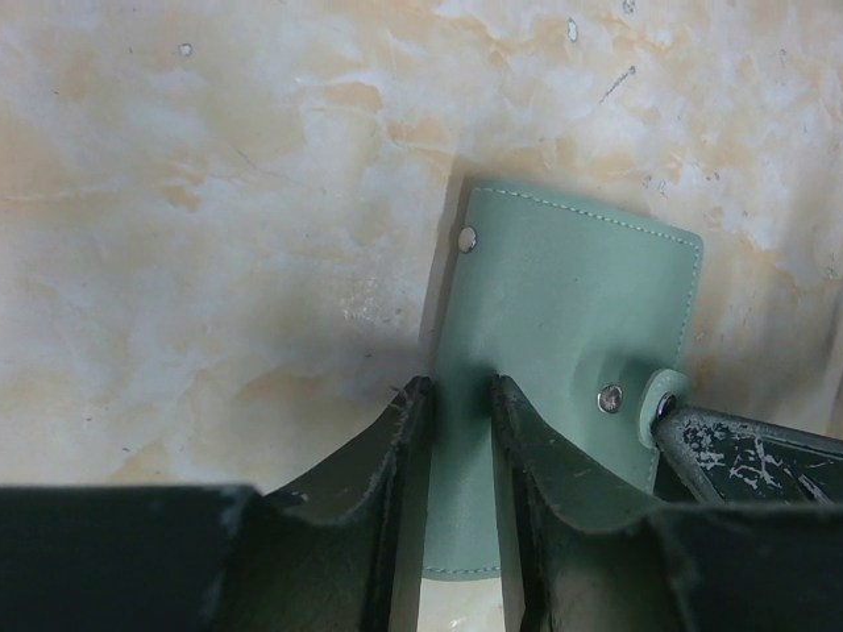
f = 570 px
Estimate the straight-line distance from the gripper tips to the sage-green card holder at <574, 275>. Give it in mm.

44 mm

